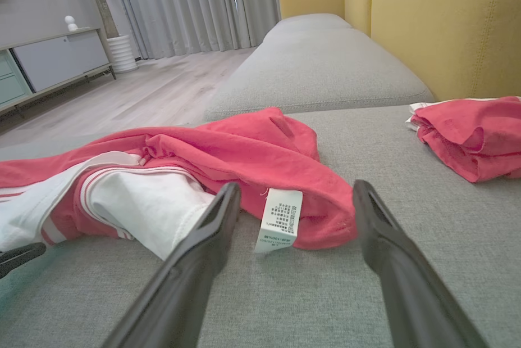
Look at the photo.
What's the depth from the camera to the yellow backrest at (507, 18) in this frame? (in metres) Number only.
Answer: 0.458
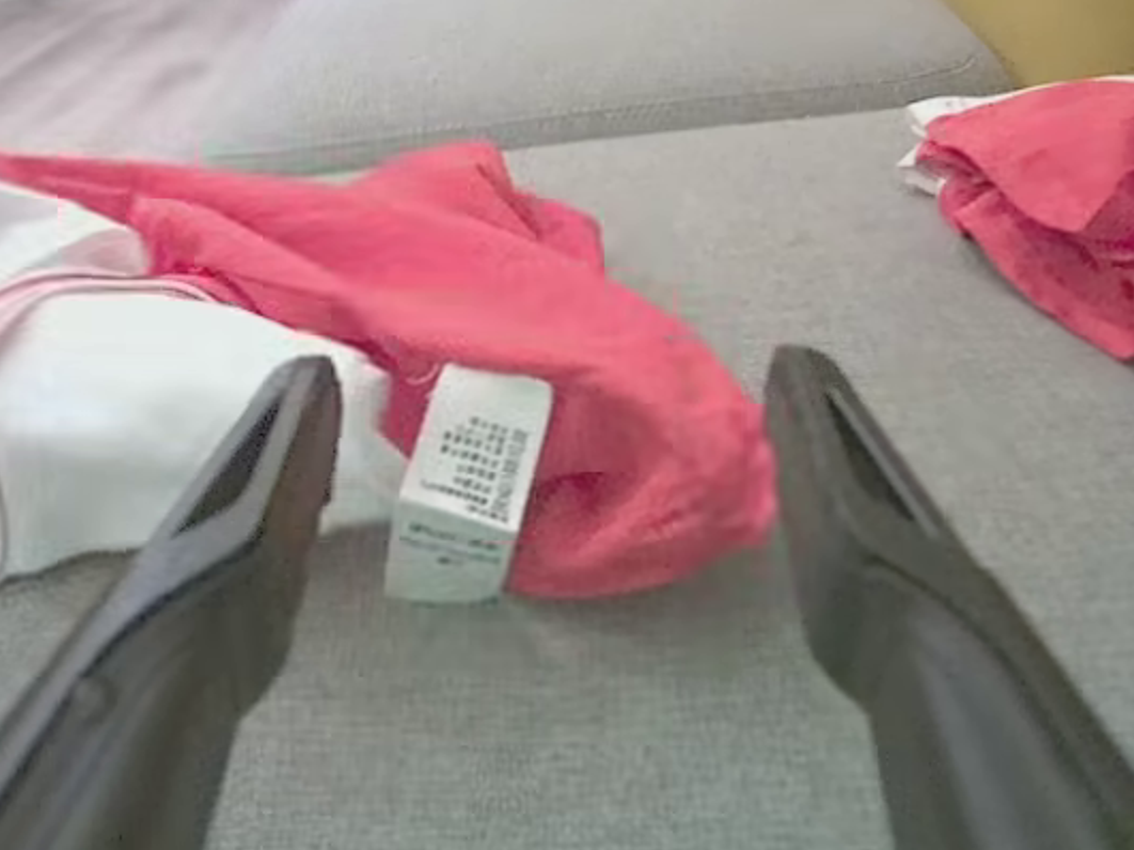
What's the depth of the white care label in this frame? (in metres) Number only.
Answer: 0.222
